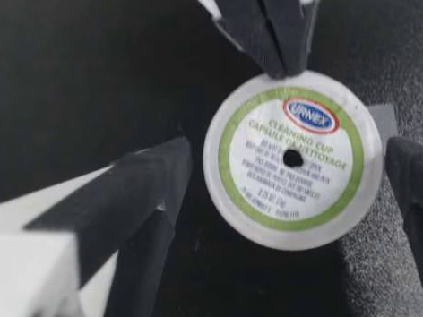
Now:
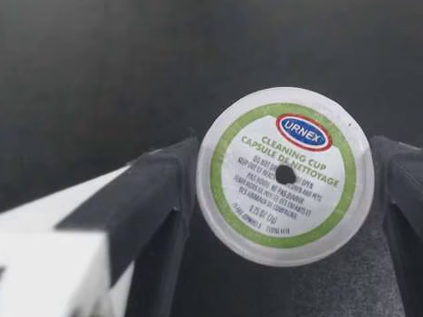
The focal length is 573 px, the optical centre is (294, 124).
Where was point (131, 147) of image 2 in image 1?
[39, 162]
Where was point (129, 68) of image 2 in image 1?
[26, 21]
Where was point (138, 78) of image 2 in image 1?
[42, 39]
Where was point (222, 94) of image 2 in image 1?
[181, 62]
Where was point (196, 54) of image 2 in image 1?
out of view
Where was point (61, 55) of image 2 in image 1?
out of view
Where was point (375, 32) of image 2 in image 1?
out of view
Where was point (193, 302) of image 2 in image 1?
out of view
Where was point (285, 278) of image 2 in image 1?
out of view
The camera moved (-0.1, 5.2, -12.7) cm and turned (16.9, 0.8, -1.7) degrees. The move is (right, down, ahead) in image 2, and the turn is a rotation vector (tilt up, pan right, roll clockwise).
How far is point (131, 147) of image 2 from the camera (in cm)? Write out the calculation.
Same point in image 1: (39, 162)
Lens distortion: small
With the camera's turn undone = (39, 162) rotated by (-16.9, -0.8, 1.7) degrees = (9, 333)
Disparity in y = 333 - 147 = 186 px
Pixels from centre = 333 - 124 = 209 px
Depth = (focal length * move down - pixels from centre * move ahead) / disparity = (573 * 5.2 - 209 * (-12.7)) / 186 = (2979.6 - (-2654.3)) / 186 = 5633.9 / 186 = 30.3 cm
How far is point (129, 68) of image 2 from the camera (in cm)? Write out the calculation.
Same point in image 1: (26, 21)
Lens distortion: small
With the camera's turn undone = (26, 21) rotated by (-16.9, -0.8, 1.7) degrees = (20, 183)
Disparity in y = 183 - 68 = 115 px
Pixels from centre = 183 - 124 = 59 px
Depth = (focal length * move down - pixels from centre * move ahead) / disparity = (573 * 5.2 - 59 * (-12.7)) / 115 = (2979.6 - (-749.3)) / 115 = 3728.9 / 115 = 32.4 cm
